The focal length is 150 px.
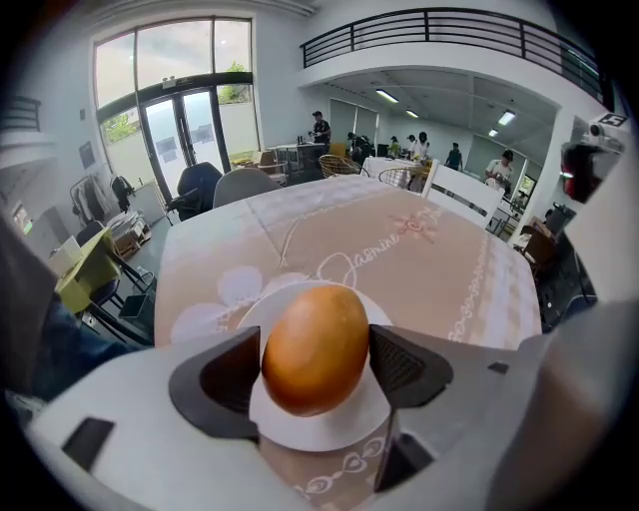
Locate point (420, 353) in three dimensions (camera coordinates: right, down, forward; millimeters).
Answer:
(40, 39, 46)

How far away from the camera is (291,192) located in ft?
1.41

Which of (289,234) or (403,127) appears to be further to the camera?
(403,127)

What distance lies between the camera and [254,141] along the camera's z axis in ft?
10.53

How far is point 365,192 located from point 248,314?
44.8 centimetres

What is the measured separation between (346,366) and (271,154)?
3929 mm

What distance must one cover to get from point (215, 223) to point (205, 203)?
3.885ft

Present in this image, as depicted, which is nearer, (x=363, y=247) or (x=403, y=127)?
(x=363, y=247)

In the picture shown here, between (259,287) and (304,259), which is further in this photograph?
(304,259)

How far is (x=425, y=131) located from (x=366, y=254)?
17.622 feet

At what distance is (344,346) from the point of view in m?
0.06

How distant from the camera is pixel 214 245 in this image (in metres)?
0.24

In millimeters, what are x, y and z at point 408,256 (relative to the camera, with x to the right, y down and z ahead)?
(144, 5, 221)

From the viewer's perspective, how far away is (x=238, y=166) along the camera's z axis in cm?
294.0

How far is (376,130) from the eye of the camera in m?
3.93

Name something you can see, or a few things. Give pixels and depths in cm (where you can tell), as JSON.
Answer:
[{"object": "orange-brown oval food", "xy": [315, 339], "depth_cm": 6.4}, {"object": "white plate", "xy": [319, 430]}]

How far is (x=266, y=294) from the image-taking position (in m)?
0.17

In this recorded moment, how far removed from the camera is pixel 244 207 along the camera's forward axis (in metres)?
0.36
